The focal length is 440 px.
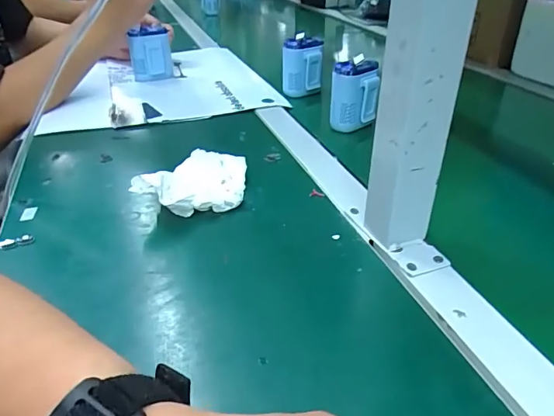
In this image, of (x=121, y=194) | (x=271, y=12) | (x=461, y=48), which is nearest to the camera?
(x=461, y=48)

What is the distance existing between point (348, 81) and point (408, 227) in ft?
0.829

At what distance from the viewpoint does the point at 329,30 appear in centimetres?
134.9

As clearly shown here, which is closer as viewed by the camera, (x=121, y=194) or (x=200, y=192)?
(x=200, y=192)

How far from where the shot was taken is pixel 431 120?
298 mm

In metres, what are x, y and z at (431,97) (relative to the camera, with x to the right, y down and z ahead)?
(0.101, -0.073, 0.287)

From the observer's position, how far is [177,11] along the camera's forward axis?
150.0cm

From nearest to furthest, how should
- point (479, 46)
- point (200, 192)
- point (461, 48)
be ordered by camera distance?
1. point (461, 48)
2. point (200, 192)
3. point (479, 46)

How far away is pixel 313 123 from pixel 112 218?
0.405 m

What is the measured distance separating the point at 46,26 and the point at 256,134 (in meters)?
0.642

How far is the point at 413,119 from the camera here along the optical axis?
0.965 ft

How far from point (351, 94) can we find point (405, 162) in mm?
254

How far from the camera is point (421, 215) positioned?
345 millimetres

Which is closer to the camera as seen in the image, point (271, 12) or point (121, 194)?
point (121, 194)

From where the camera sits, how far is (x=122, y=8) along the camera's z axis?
2.114 ft

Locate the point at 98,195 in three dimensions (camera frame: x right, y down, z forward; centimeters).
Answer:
(-18.2, -1.2, 44.6)

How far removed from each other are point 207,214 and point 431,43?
236 mm

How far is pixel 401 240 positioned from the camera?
13.83 inches

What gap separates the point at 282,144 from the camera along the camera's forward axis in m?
0.537

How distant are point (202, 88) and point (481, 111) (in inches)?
18.46

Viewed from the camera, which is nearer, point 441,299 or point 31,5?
point 441,299

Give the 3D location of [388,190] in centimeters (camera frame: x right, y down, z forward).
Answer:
(8.7, -1.4, 33.9)

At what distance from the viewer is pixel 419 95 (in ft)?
0.933
